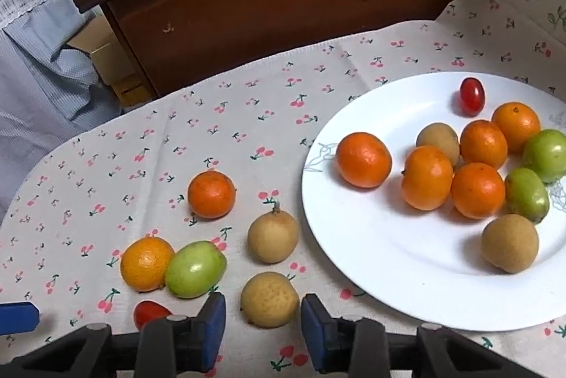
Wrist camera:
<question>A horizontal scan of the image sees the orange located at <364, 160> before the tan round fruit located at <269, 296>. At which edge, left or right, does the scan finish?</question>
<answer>Left</answer>
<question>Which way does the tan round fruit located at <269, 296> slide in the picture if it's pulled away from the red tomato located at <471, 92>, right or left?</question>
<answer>Left</answer>
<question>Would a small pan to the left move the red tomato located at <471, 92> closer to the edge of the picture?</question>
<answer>Yes</answer>
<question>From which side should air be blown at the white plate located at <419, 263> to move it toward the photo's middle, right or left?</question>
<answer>Right</answer>
